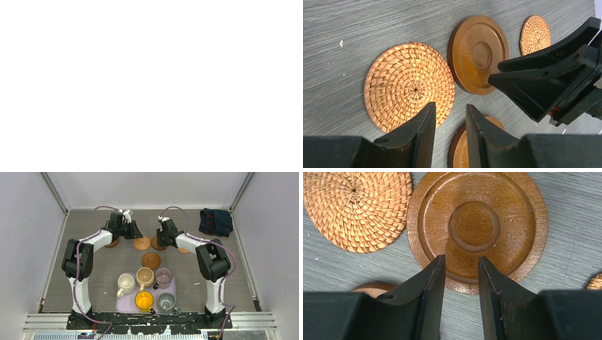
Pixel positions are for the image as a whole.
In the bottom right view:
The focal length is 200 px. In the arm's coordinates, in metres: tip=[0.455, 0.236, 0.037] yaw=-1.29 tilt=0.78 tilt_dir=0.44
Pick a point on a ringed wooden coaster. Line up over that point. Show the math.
Ringed wooden coaster: pixel (477, 218)
Spot straight below the gripper: (463, 256)
Error right in the image ≈ 0.010 m
Error up in the image ≈ 0.030 m
Image right, in the arm's axes = (cos(yaw), sin(yaw)) = (cos(-1.29), sin(-1.29)) = (0.277, -0.961)
Image up, in the arm's axes = (-sin(yaw), cos(yaw)) = (0.961, 0.277)
Move = error right * image right + error up * image up = 0.010 * (0.277, -0.961) + 0.030 * (0.961, 0.277) = (0.032, -0.001) m
Goal = tip + move = (0.455, 0.236) + (0.032, -0.001) = (0.487, 0.235) m
Distance to move = sqrt(0.032^2 + (-0.001)^2) = 0.032 m
Lined up before the move (within 0.02 m)? 0.032 >= 0.02, so no
